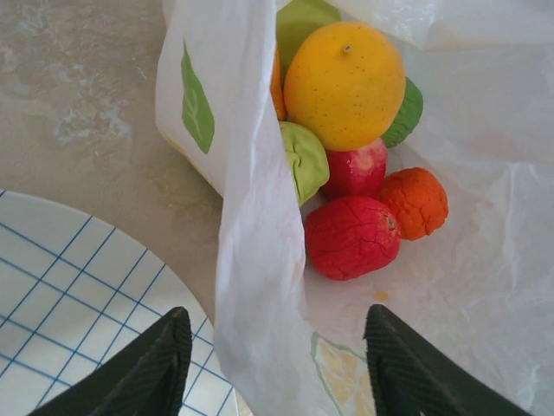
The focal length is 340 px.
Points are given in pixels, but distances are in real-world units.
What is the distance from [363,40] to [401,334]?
174 millimetres

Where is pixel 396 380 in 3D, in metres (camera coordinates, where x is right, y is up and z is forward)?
(0.030, -0.043, 0.082)

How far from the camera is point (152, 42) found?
0.233 metres

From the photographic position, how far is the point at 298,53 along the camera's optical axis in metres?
0.213

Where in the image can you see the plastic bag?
[251,260]

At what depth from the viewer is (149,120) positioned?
21.5 cm

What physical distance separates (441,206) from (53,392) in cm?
27.8

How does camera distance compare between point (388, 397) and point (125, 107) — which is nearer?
point (388, 397)

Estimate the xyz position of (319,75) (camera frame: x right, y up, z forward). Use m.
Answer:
(0.027, 0.077, 0.199)

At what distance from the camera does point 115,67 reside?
21.3cm

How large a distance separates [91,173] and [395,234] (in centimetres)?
19.2

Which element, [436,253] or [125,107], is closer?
[125,107]

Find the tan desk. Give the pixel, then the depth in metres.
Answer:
(86, 104), 0.196 metres

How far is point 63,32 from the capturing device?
0.201 m

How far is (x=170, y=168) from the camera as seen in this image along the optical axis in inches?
8.43

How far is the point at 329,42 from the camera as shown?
7.81 inches

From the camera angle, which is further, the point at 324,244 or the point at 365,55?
the point at 324,244

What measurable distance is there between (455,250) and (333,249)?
220 millimetres

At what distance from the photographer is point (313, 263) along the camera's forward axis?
0.240 metres

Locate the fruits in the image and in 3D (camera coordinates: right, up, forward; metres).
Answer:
[346, 234], at (0.048, -0.019, 0.220)

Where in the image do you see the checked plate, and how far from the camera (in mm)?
[78, 286], 162 mm
